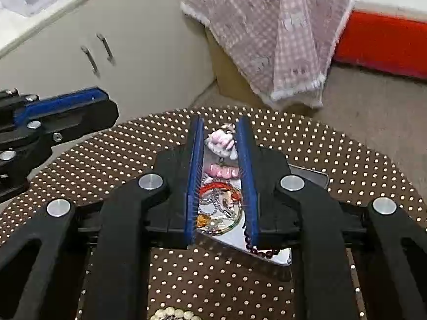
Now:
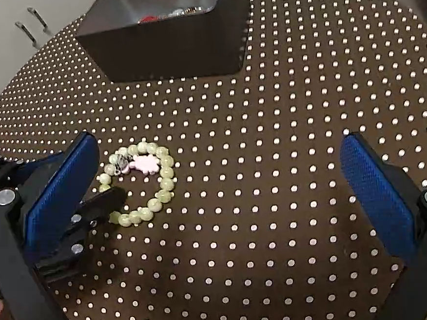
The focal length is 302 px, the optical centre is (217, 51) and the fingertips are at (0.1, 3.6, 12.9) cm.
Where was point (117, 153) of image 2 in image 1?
[165, 312]
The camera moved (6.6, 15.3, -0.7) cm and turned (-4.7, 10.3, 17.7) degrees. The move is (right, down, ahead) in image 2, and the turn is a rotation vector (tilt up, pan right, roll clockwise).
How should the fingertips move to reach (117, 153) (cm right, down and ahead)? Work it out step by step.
Same point in image 1: (165, 312)
Lens distortion: too large to triangulate
Depth: about 22.8 cm
Right of the camera: about -8.2 cm
Down from the camera: about 8.4 cm
From the fingertips = (right, down, depth) - fingertips = (-8.2, 8.4, 22.8) - (0.1, 3.6, 12.9) = (-8.3, 4.8, 9.9) cm
Would closing now pinch that exact spot? no
